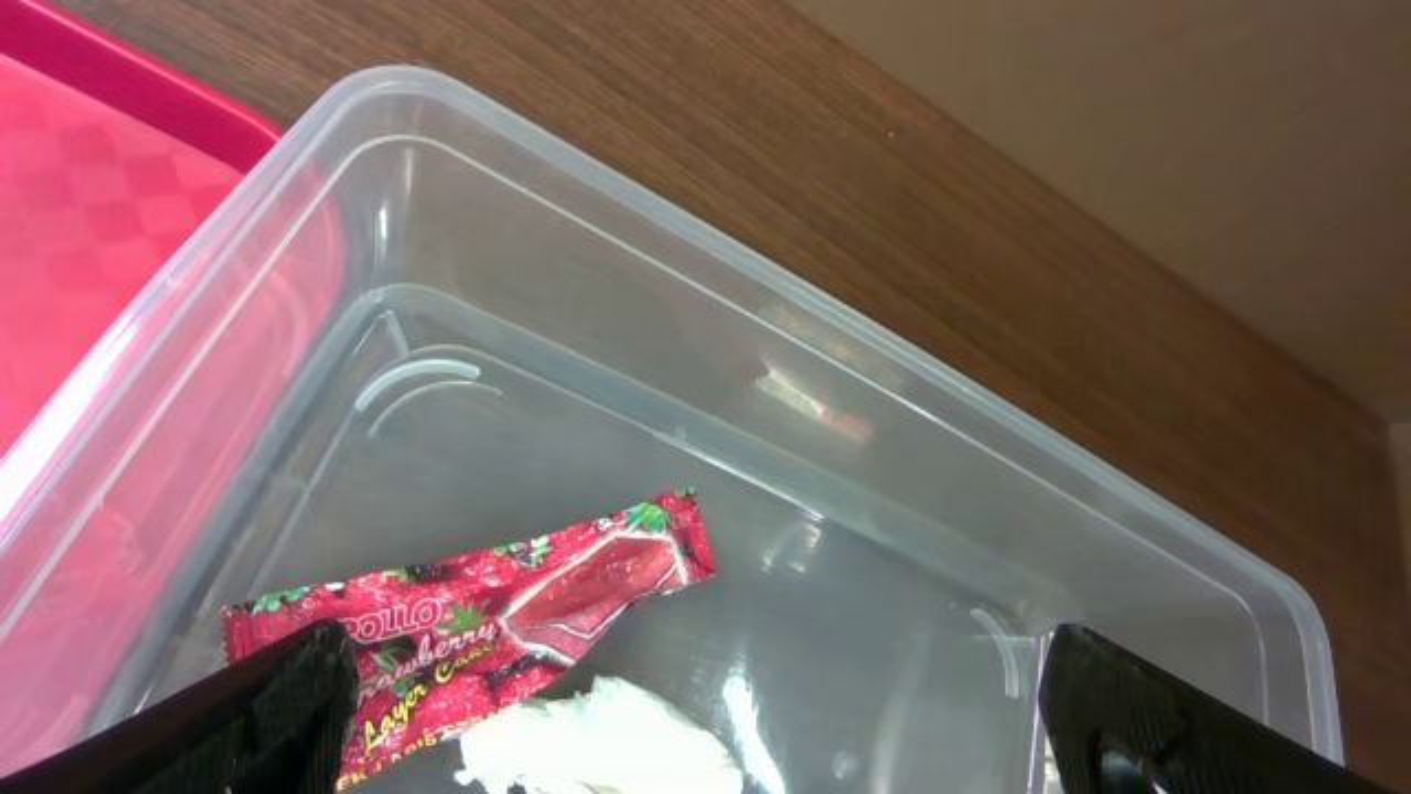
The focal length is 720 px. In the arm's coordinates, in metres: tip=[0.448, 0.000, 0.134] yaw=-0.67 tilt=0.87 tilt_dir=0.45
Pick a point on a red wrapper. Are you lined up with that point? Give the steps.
Red wrapper: at (472, 625)
Where the gripper would land if lowered straight down: (507, 645)
Error right in the picture ≈ -0.009 m
Error up in the picture ≈ 0.005 m
Picture right, in the arm's axes = (cos(yaw), sin(yaw)) = (cos(-0.67), sin(-0.67)) = (0.784, -0.621)
Picture up, in the arm's axes = (-sin(yaw), cos(yaw)) = (0.621, 0.784)
Move = error right · picture right + error up · picture up = -0.009 · (0.784, -0.621) + 0.005 · (0.621, 0.784) = (-0.004, 0.010) m
New position = tip + move = (0.448, 0.000) + (-0.004, 0.010) = (0.444, 0.010) m
Distance to move = √((-0.004)² + 0.010²) = 0.011 m
Lined up (within 0.02 m)? 0.011 < 0.02, so yes
